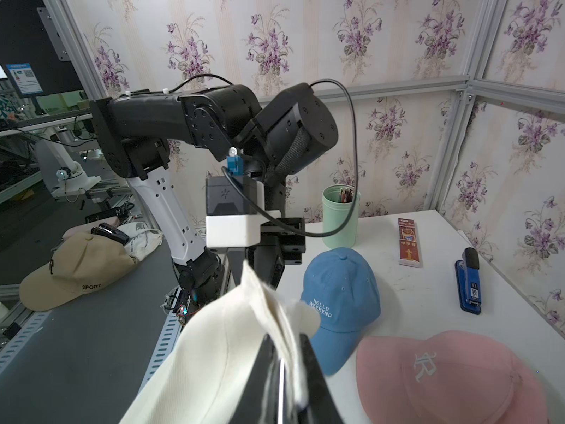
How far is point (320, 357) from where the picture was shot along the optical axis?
0.080 metres

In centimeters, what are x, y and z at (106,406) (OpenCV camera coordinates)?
(-33.1, 34.1, 44.7)

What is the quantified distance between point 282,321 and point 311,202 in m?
0.797

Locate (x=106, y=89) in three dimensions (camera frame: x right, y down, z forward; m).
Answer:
(-0.487, -0.314, 0.650)

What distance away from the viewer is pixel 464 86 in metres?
0.663

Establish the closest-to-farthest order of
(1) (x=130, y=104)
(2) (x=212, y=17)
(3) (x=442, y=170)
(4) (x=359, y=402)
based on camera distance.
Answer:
(1) (x=130, y=104) → (4) (x=359, y=402) → (2) (x=212, y=17) → (3) (x=442, y=170)

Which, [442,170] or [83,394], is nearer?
[83,394]

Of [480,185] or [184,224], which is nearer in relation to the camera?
[184,224]

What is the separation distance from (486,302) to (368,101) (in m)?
0.567

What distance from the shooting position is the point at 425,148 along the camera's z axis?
787mm

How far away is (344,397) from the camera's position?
429 millimetres

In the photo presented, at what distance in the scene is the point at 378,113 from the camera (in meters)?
0.725

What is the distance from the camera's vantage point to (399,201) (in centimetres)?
88.5

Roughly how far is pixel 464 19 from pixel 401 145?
31.9cm

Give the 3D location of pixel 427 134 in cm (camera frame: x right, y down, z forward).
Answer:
(46.2, -23.2, 76.2)

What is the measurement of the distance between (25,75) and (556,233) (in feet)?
4.392

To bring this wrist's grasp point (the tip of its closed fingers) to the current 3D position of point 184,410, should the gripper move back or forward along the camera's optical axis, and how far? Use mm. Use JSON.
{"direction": "forward", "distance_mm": 26}

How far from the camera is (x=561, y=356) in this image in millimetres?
455

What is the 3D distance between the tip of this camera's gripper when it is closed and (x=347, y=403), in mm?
434

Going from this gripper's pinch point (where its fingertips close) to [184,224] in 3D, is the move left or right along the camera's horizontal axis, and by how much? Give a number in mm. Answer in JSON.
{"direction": "left", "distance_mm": 209}

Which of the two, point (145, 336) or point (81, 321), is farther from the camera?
point (81, 321)

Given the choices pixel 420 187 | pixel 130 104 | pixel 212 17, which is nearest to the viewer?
pixel 130 104

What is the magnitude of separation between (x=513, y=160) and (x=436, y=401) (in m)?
0.577

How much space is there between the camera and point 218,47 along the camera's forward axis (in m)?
0.620

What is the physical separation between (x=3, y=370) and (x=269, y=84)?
885mm

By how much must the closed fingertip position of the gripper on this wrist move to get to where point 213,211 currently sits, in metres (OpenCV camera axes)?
(-0.049, -0.050, 0.072)

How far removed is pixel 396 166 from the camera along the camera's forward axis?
81.5 cm
